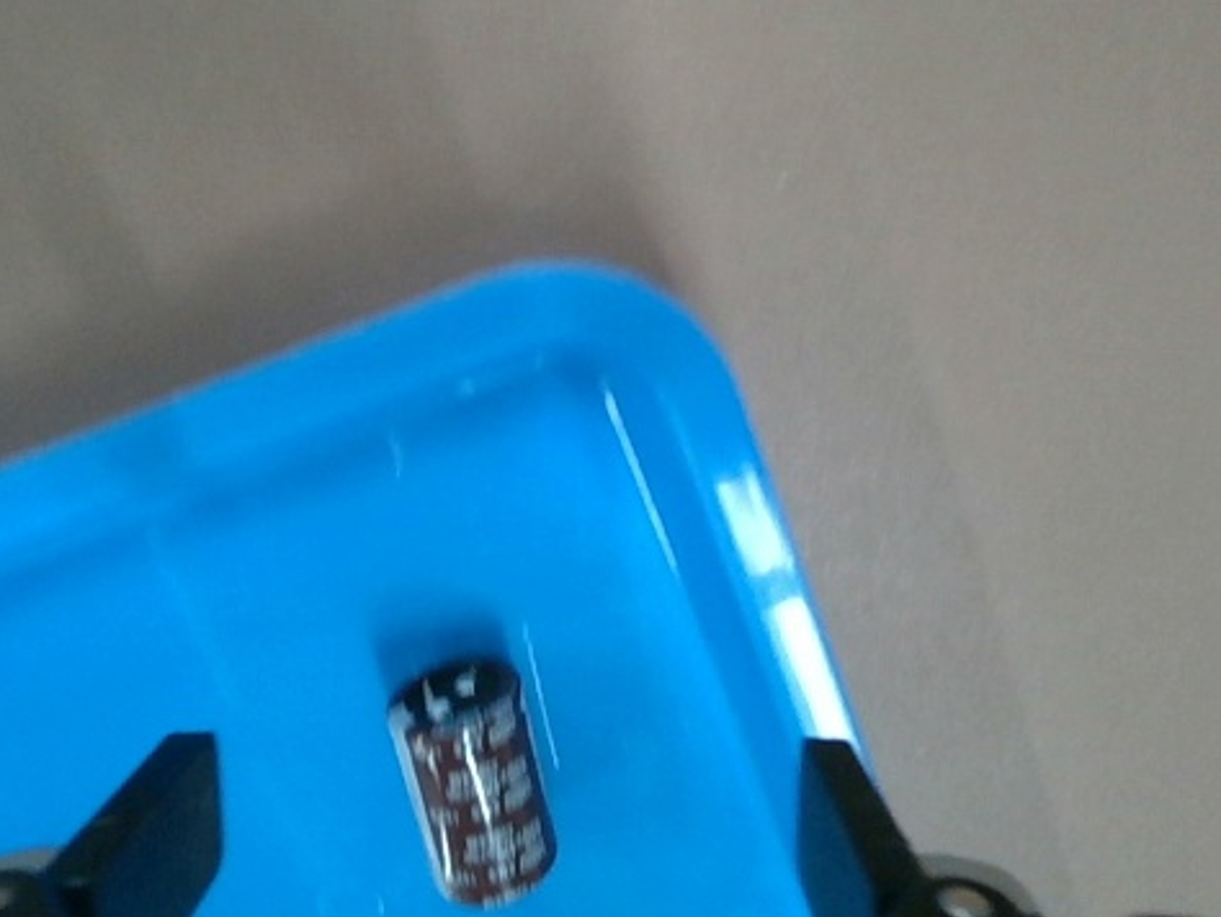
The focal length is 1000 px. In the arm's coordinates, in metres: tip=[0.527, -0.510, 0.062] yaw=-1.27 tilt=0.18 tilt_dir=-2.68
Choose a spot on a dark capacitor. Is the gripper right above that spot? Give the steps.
Dark capacitor: at (475, 789)
Spot straight below the gripper: (518, 613)
Offset right in the picture ≈ -0.009 m
Offset up in the picture ≈ -0.025 m
Picture right, in the arm's axes = (cos(yaw), sin(yaw)) = (cos(-1.27), sin(-1.27)) = (0.296, -0.955)
Picture up, in the arm's axes = (-sin(yaw), cos(yaw)) = (0.955, 0.296)
Move = offset right × picture right + offset up × picture up = -0.009 × (0.296, -0.955) + (-0.025) × (0.955, 0.296) = (-0.027, 0.001) m
Goal = tip + move = (0.527, -0.510) + (-0.027, 0.001) = (0.500, -0.509) m
Length of the move = √((-0.027)² + 0.001²) = 0.027 m
Lined up (within 0.02 m)? 0.027 ≥ 0.02, so no
